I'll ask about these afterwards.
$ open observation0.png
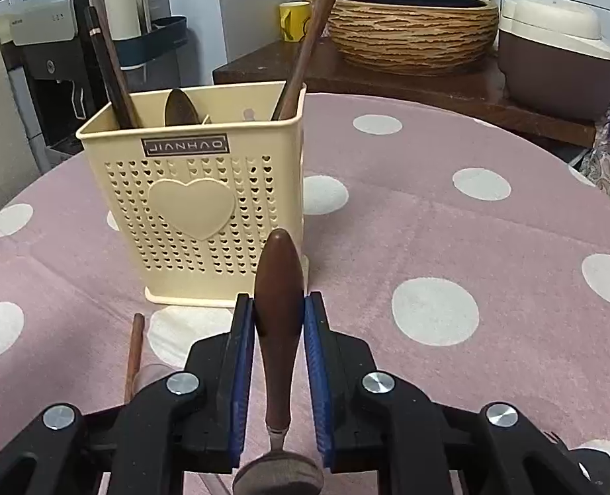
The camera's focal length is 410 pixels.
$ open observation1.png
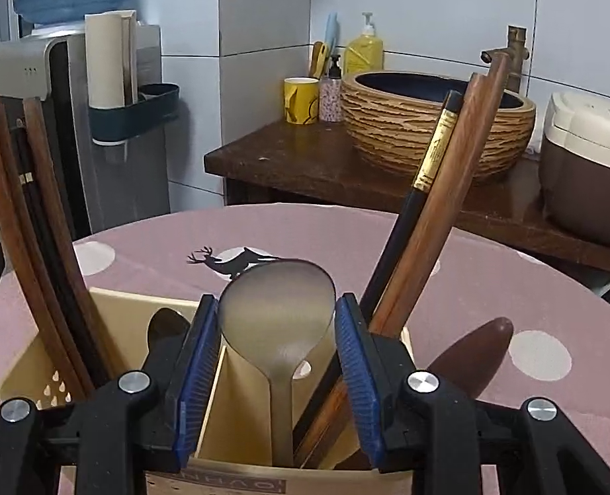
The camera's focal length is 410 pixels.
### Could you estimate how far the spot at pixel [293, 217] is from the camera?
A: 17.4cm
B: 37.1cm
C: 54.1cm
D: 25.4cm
C

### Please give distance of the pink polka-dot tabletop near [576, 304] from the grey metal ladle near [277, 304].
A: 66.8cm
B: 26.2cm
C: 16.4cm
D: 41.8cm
D

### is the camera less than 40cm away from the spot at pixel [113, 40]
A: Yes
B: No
B

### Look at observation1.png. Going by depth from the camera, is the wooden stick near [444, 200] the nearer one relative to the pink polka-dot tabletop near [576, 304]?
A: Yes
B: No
A

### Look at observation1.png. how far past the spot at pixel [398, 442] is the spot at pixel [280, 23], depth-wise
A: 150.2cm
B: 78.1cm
B

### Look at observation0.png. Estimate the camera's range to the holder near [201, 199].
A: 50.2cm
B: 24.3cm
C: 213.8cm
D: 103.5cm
B

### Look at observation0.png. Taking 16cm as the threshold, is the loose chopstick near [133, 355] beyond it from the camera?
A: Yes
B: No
A

